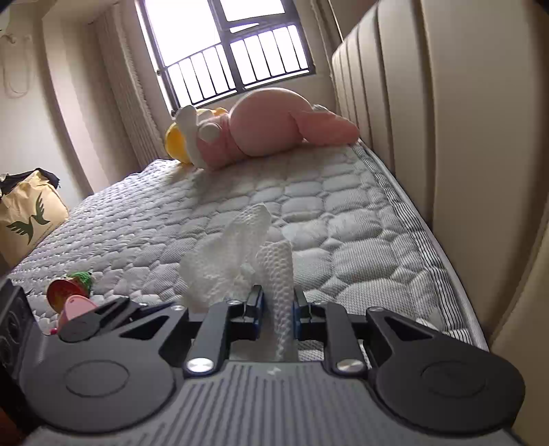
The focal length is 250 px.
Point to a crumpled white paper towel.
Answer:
(240, 247)

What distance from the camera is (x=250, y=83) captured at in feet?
6.240

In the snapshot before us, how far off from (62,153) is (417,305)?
2268 millimetres

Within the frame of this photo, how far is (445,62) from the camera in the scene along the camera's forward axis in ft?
0.516

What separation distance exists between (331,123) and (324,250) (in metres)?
0.457

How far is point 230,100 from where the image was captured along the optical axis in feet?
6.412

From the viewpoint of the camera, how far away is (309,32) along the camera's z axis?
1518 mm

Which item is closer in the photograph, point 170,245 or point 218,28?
point 170,245

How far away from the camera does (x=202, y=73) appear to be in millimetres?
1887

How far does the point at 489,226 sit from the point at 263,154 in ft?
2.096

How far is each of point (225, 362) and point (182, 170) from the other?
1.029 m

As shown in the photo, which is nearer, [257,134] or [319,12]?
[257,134]

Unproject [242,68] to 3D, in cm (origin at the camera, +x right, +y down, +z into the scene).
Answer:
(-26.9, -136.2, 183.9)

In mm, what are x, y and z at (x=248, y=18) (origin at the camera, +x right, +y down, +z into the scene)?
(-197, -1621, 1453)

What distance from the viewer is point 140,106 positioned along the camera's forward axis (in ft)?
6.240

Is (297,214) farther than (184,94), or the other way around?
(184,94)

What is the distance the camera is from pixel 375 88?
42.1cm

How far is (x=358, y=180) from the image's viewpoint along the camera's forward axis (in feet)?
1.410
